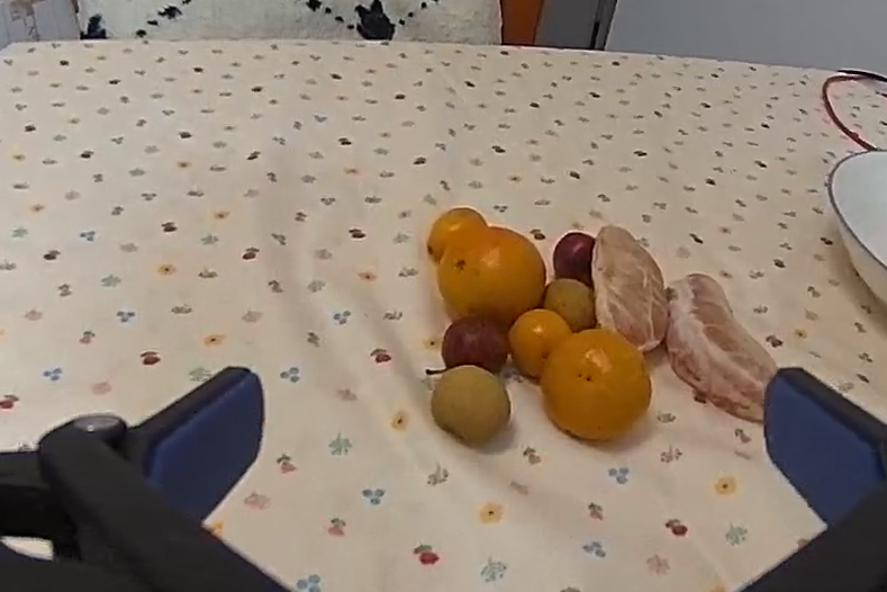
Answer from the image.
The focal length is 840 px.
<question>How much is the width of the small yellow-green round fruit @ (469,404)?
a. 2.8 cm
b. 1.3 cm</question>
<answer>a</answer>
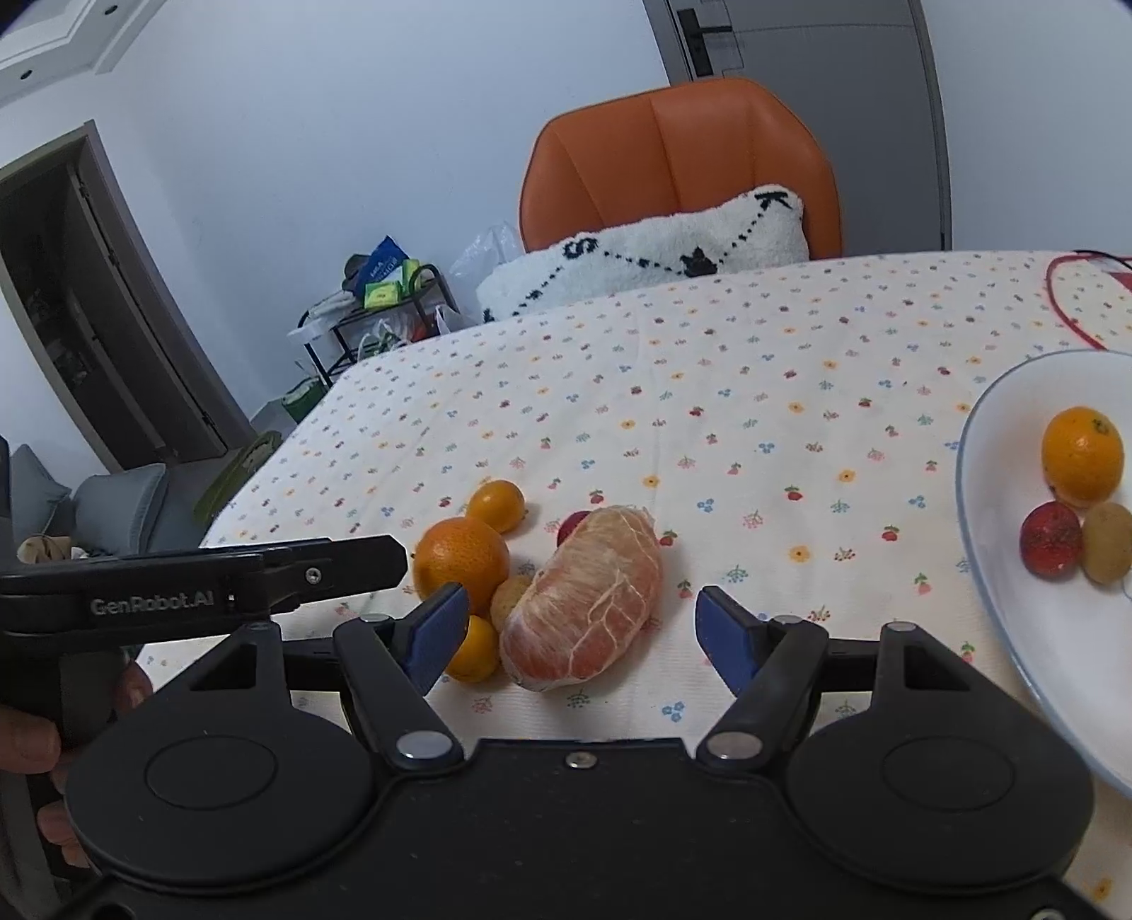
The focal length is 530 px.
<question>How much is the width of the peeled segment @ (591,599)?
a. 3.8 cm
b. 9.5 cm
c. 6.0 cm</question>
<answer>a</answer>
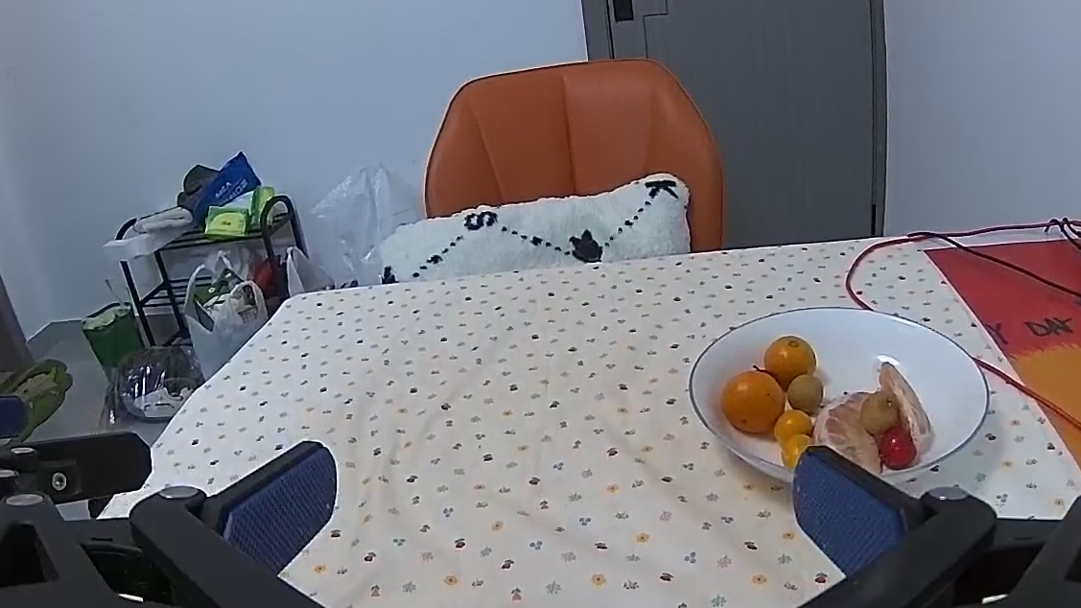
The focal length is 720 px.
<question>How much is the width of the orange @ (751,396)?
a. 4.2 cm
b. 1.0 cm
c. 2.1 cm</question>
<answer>a</answer>
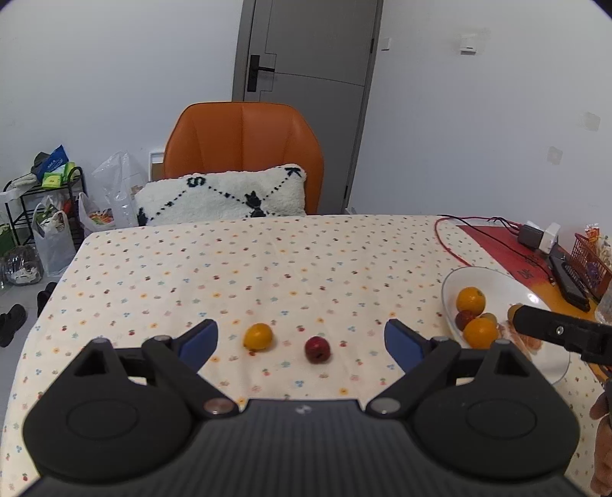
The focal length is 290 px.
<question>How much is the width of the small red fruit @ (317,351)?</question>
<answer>2.3 cm</answer>
